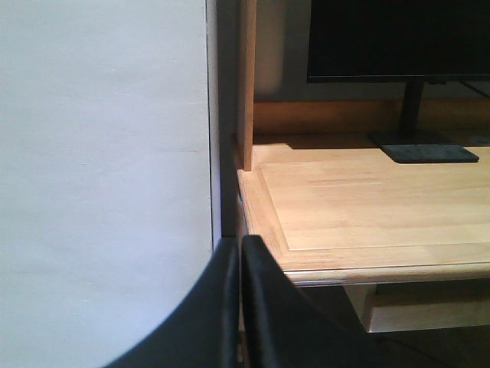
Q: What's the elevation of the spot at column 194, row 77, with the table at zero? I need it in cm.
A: Its height is 17.9 cm.
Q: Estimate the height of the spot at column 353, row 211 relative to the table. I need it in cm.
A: Its height is 0.0 cm.
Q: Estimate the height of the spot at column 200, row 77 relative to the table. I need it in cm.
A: It's 17.9 cm up.
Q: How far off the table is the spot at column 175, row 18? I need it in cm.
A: Its height is 27.3 cm.
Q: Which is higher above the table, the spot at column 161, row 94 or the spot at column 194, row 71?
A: It's the spot at column 194, row 71.
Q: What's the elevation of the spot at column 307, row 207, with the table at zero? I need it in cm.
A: It's 0.0 cm up.
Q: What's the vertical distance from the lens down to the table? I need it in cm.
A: The camera is at 30.0 cm.
